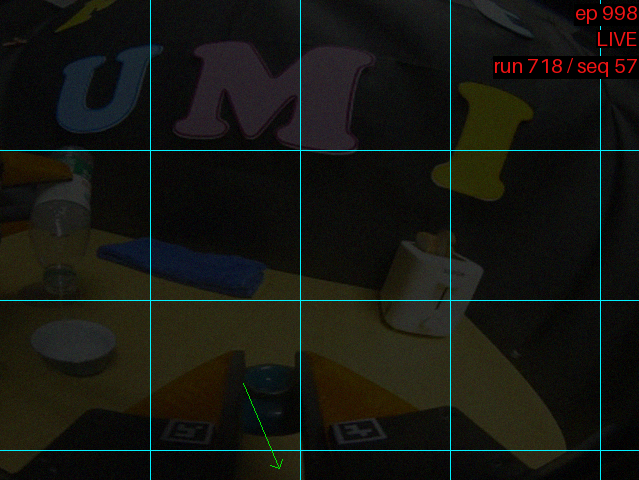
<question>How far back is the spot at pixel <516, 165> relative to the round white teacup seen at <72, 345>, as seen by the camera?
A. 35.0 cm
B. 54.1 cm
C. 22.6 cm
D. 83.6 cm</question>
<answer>A.</answer>
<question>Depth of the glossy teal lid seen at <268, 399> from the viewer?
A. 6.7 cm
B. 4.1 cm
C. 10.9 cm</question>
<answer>C.</answer>
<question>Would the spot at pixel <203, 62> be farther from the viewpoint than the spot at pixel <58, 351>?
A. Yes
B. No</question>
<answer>A.</answer>
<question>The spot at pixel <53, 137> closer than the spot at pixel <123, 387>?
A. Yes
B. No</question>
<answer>B.</answer>
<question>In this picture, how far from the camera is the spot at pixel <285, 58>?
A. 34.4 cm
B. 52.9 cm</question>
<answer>B.</answer>
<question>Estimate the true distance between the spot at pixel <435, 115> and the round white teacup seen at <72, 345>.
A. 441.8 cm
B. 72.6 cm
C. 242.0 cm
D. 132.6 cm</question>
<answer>B.</answer>
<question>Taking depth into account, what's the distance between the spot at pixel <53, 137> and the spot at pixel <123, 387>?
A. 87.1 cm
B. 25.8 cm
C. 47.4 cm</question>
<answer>A.</answer>
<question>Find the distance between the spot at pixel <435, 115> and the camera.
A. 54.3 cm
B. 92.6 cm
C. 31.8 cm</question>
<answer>A.</answer>
